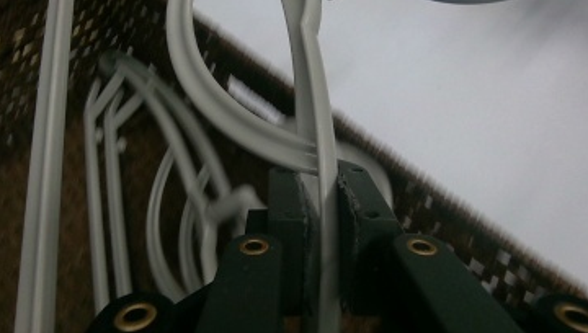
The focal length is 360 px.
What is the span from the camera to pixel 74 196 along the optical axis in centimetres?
27.1

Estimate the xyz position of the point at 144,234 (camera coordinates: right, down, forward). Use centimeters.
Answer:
(-11.3, 5.1, 26.4)

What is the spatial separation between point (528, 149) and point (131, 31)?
37.7 cm

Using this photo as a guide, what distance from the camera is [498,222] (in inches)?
12.04

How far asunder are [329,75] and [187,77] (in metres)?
0.275

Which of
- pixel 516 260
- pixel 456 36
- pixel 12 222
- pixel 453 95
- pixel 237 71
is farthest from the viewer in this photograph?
pixel 456 36

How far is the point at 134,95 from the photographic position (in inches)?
11.78

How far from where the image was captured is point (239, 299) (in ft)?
0.185

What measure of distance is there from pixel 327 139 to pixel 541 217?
0.992ft

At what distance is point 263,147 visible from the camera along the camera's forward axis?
9.9 centimetres

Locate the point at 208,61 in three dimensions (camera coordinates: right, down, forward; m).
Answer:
(-0.057, -0.070, 0.235)

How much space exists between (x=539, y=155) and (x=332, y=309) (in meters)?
0.348

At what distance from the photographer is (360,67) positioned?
1.234ft

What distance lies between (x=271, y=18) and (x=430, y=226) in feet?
0.988

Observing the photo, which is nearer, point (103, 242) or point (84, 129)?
point (103, 242)

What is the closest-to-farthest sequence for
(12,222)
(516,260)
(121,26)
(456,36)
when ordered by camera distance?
(516,260)
(12,222)
(121,26)
(456,36)

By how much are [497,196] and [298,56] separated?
0.912 feet

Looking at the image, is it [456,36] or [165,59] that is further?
[456,36]

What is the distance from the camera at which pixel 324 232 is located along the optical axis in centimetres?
9.1

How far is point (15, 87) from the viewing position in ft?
0.898

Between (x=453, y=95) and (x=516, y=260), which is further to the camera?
(x=453, y=95)

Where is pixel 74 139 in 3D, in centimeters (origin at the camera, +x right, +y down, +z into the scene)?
(-18.5, -2.3, 29.2)

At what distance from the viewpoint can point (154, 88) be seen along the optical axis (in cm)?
29.1
